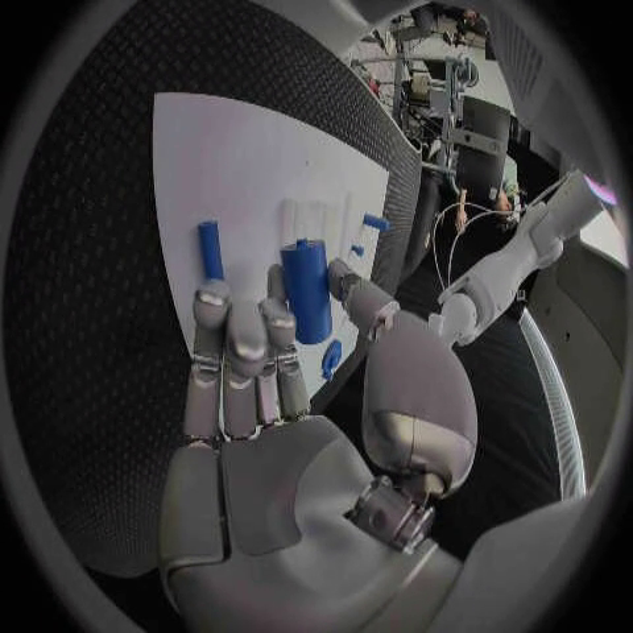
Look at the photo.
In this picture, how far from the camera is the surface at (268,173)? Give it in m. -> That's 0.135 m.
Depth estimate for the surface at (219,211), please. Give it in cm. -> It's roughly 11.7 cm from the lens.
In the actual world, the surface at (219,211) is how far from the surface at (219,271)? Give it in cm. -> It's about 3.9 cm.
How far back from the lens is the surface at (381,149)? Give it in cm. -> Estimated at 26.1 cm.
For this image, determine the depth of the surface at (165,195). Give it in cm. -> 8.3 cm.
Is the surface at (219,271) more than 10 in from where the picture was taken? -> No.
